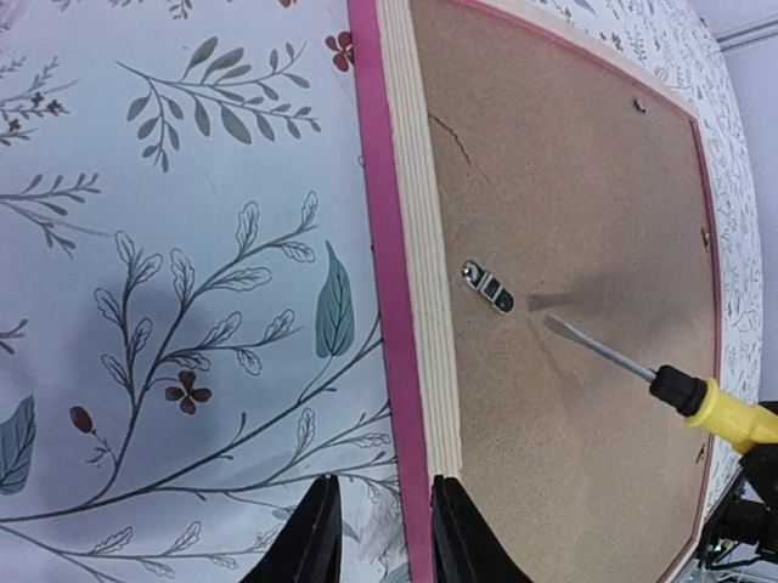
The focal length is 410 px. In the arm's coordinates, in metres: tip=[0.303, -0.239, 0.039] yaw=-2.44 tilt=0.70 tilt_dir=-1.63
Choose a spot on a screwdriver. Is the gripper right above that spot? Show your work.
Screwdriver: pixel (700, 394)
Where the gripper would land: (330, 451)
Error right in the image ≈ 0.103 m
Error up in the image ≈ 0.015 m
Image right, in the arm's axes = (cos(yaw), sin(yaw)) = (cos(-2.44), sin(-2.44)) = (-0.764, -0.645)
Image up, in the arm's axes = (-sin(yaw), cos(yaw)) = (0.645, -0.764)
Move = error right × image right + error up × image up = 0.103 × (-0.764, -0.645) + 0.015 × (0.645, -0.764) = (-0.069, -0.078) m
New position = tip + move = (0.303, -0.239) + (-0.069, -0.078) = (0.234, -0.317) m
Length of the move = √((-0.069)² + (-0.078)²) = 0.104 m
Lined up (within 0.02 m)? 0.104 ≥ 0.02, so no
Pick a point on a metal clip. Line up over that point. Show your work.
Metal clip: pixel (479, 278)
Where the gripper would land: (330, 451)
Error right in the image ≈ 0.049 m
Error up in the image ≈ 0.057 m
Image right, in the arm's axes = (cos(yaw), sin(yaw)) = (cos(-2.44), sin(-2.44)) = (-0.764, -0.645)
Image up, in the arm's axes = (-sin(yaw), cos(yaw)) = (0.645, -0.764)
Move = error right × image right + error up × image up = 0.049 × (-0.764, -0.645) + 0.057 × (0.645, -0.764) = (-0.001, -0.075) m
New position = tip + move = (0.303, -0.239) + (-0.001, -0.075) = (0.302, -0.314) m
Length of the move = √((-0.001)² + (-0.075)²) = 0.075 m
Lined up before moving (within 0.02 m)? 0.075 ≥ 0.02, so no
